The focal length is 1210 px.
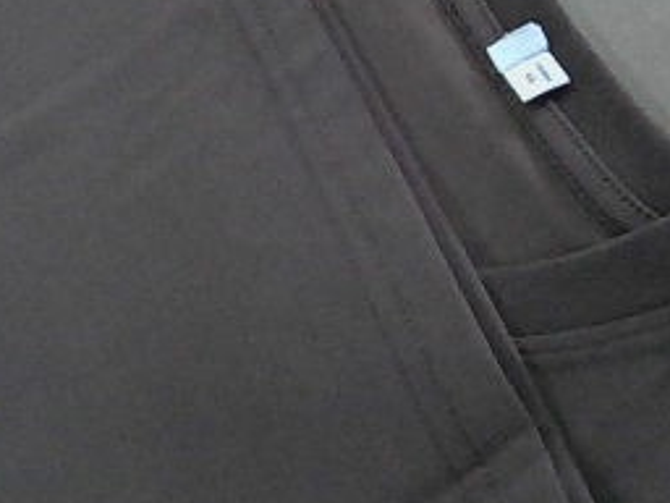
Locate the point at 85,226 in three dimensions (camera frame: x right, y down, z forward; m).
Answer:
(-0.067, -0.007, 0.323)

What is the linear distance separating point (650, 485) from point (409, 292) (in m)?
0.068

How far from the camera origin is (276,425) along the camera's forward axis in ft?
0.936

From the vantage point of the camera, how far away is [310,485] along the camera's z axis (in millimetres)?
278

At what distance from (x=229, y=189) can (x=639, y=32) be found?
0.108 meters

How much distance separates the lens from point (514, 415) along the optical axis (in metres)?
0.263

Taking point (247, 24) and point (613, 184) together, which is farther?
point (247, 24)

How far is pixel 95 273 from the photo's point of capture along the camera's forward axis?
0.318 m

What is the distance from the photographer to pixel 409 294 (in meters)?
0.280

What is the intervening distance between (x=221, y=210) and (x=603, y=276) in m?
0.099

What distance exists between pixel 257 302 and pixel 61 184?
0.073 metres

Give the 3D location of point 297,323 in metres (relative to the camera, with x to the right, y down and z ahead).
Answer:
(-0.009, 0.017, 0.290)

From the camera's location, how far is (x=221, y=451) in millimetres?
289

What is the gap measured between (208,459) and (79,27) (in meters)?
0.132

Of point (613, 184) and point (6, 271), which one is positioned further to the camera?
point (6, 271)

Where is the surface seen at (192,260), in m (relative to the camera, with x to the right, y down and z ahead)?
(-0.036, 0.002, 0.307)

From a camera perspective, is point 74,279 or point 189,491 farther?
point 74,279

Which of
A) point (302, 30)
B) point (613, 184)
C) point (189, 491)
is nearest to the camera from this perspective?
point (613, 184)

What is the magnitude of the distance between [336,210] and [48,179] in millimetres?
89

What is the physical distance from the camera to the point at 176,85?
12.76 inches

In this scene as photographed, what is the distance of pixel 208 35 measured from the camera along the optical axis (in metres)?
0.325

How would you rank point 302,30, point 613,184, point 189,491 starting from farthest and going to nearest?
point 302,30 → point 189,491 → point 613,184

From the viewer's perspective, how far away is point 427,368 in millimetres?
273
